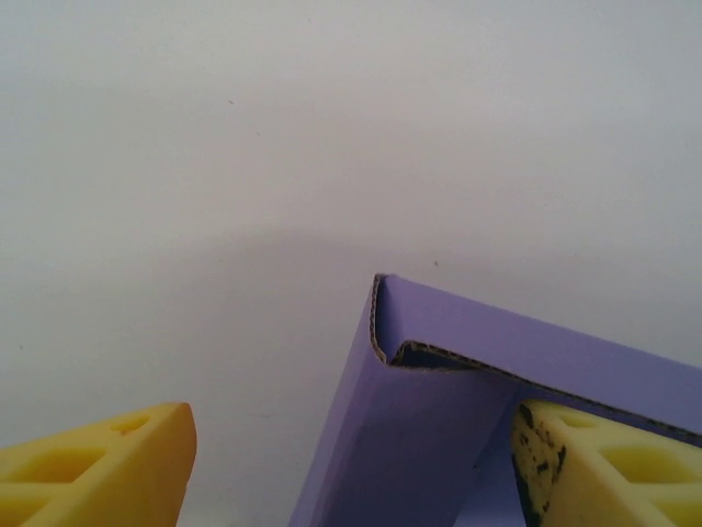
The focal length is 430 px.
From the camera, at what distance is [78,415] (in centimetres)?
15.1

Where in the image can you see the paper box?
(439,406)

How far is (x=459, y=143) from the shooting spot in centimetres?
23.8

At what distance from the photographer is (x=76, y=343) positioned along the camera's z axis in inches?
6.33

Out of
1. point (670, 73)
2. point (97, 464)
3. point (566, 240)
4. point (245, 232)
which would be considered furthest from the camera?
point (670, 73)

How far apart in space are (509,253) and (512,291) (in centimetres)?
2.1

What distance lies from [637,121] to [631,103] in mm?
15

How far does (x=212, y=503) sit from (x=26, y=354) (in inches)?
3.42

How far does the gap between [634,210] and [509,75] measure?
0.111m

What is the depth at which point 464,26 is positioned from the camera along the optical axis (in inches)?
11.15

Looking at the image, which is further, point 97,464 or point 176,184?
point 176,184

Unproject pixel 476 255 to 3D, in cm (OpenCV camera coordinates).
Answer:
(6.3, -0.4, 20.9)

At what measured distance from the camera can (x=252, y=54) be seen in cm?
23.9

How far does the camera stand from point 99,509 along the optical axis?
6.2 cm

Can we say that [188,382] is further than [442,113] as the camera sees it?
No

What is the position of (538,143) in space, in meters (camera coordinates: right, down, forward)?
(0.111, -0.070, 0.249)

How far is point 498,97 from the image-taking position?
260 millimetres

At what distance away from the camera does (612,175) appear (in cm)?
24.9
